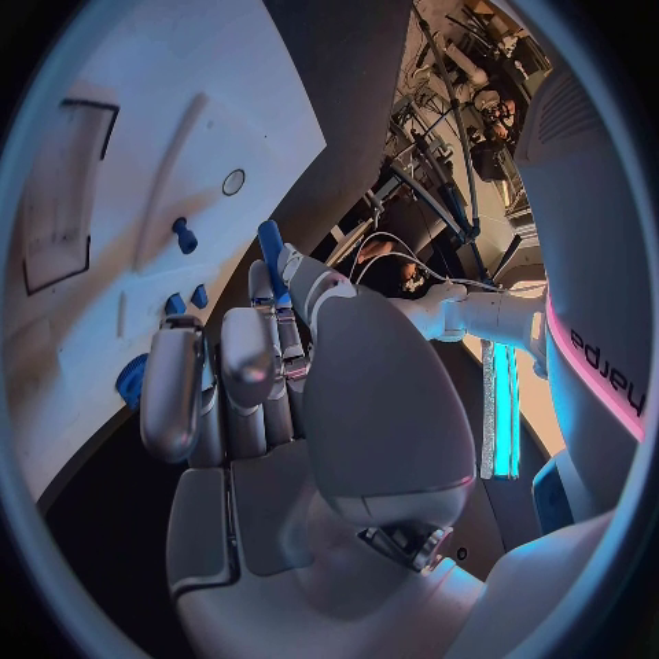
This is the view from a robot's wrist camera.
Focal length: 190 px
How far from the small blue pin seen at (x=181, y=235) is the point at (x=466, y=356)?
about 2.422 m
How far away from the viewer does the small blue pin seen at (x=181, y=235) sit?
about 0.102 m
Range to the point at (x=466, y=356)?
about 1.754 m
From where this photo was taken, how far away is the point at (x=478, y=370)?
about 1.601 m
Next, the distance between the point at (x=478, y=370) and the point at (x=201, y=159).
about 2.389 m
